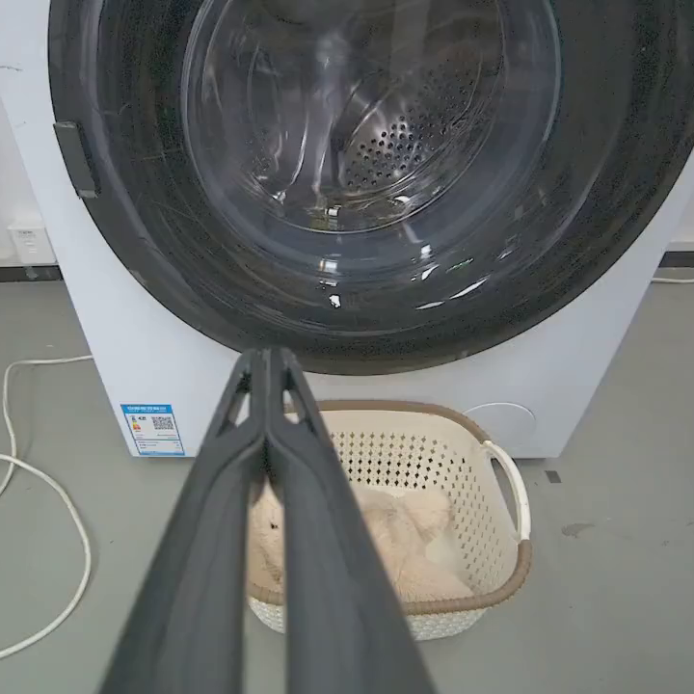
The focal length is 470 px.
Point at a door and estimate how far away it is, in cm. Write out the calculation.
Location: (130, 193)
Edge pixels: (94, 187), (671, 187)
Span in the image = 671 − 94 = 577 px
Physical span ≈ 46.6 cm
Distance from the camera = focal length × physical span ÷ span in the image = 470 × 46.6 ÷ 577 = 38.0 cm
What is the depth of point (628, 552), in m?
0.57
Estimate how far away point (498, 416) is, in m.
0.60
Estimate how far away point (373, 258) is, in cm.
49.4
